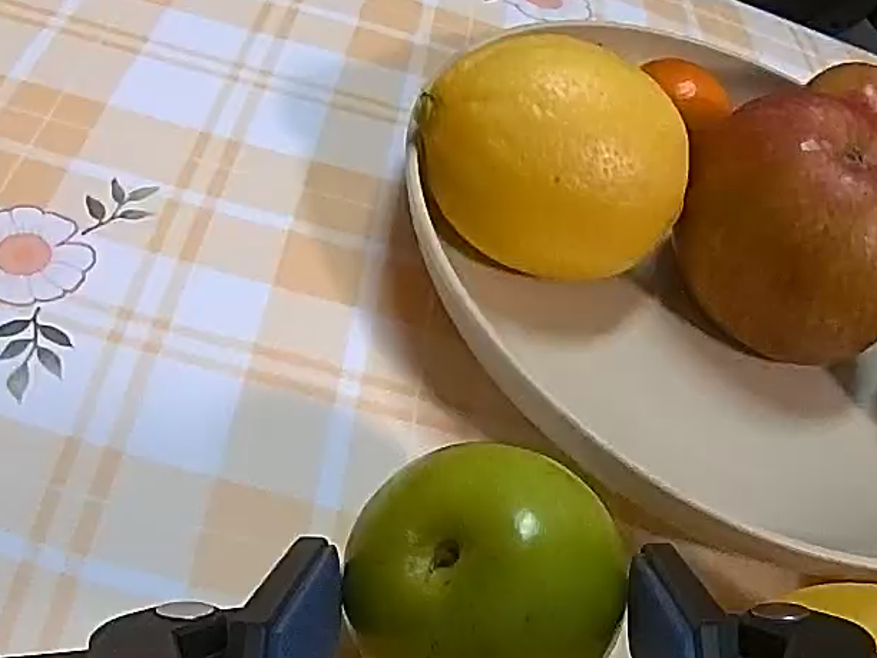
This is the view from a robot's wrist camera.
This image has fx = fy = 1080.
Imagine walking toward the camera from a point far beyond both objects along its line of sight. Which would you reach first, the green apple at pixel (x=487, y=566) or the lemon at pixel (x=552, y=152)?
the lemon
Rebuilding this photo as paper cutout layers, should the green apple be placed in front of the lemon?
yes
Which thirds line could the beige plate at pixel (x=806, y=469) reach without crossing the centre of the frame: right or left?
right
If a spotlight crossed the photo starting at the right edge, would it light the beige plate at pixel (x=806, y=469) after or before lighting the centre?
before
